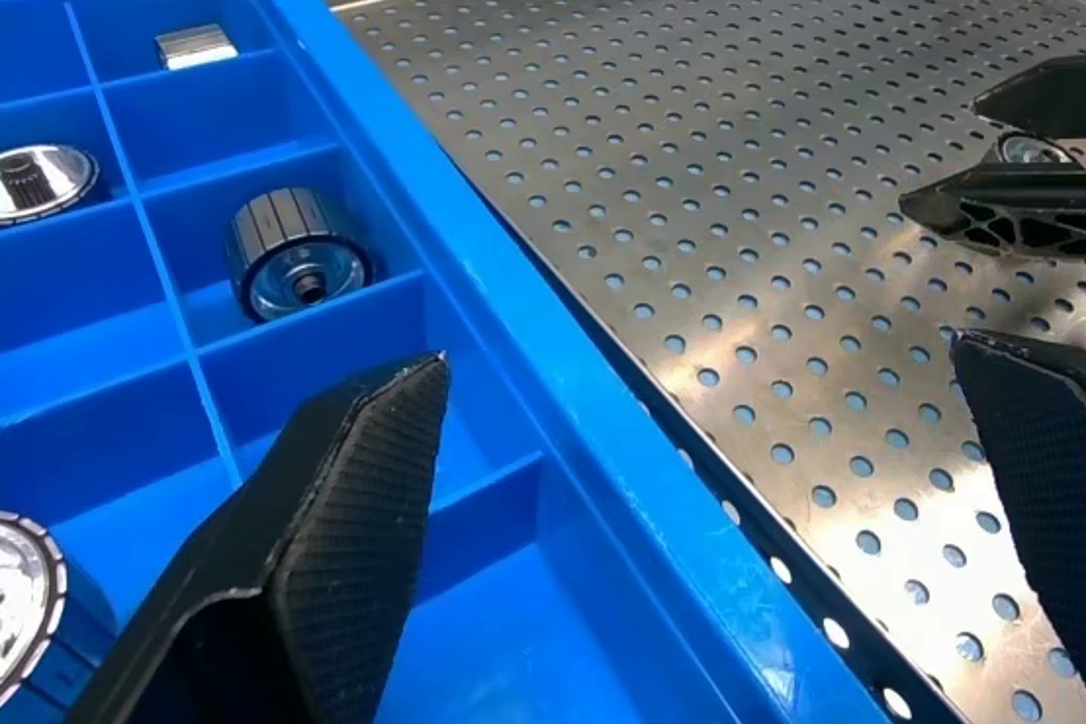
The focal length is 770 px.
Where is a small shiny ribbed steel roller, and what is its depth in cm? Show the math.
Pixel: (298, 255)
Edge pixels: (232, 270), (353, 227)
Size in the image = √((353 - 232)² + (270 - 227)²) = 128 px
Actual size ≈ 3.0 cm
Depth = focal length × actual size / size in the image = 770 × 3.0 / 128 = 18.0 cm
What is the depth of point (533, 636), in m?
0.16
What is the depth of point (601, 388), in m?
0.14
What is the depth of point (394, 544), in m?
0.08
